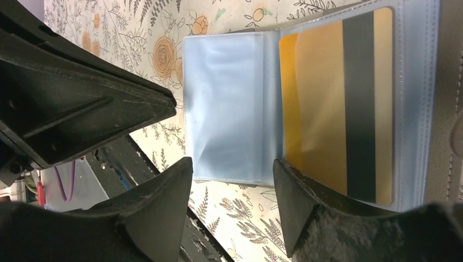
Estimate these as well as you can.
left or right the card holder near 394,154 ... right
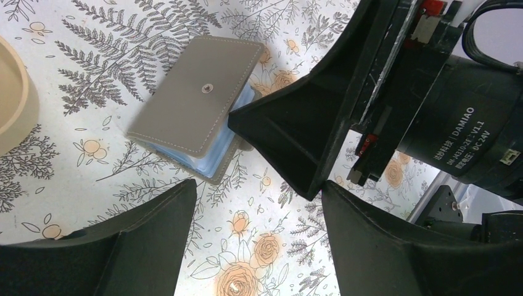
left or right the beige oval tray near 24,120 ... left
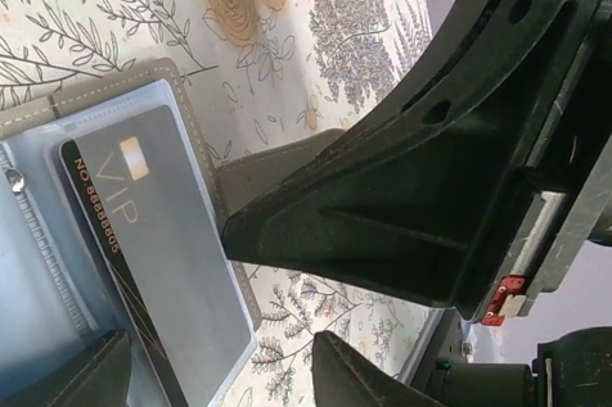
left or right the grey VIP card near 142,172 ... left
